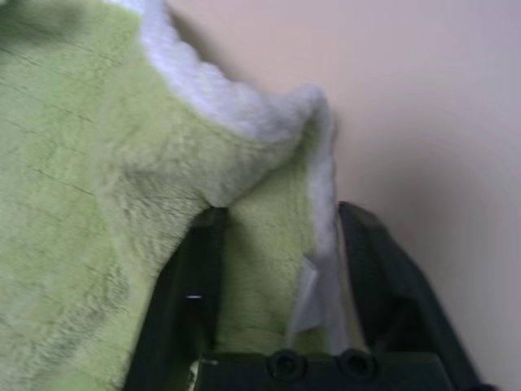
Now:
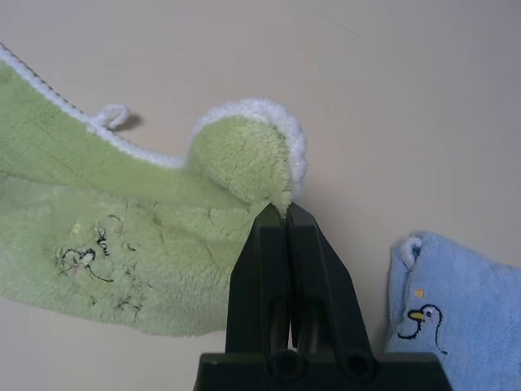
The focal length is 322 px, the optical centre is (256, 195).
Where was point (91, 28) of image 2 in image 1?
out of view
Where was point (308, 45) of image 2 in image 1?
out of view
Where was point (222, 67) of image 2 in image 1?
out of view
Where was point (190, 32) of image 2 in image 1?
out of view
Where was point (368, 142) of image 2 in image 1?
out of view
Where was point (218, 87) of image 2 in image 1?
out of view
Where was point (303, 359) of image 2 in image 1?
on the gripper
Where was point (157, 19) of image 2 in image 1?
out of view
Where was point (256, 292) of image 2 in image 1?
on the gripper
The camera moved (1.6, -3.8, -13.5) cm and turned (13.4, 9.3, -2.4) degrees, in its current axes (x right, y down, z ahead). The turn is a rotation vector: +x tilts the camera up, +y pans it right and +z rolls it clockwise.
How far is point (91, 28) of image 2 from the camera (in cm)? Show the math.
Same point in image 1: out of view, so can't triangulate
Depth by eye ≈ 30.4 cm
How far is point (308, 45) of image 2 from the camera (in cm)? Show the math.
Same point in image 1: out of view, so can't triangulate
Depth by eye ≈ 33.5 cm
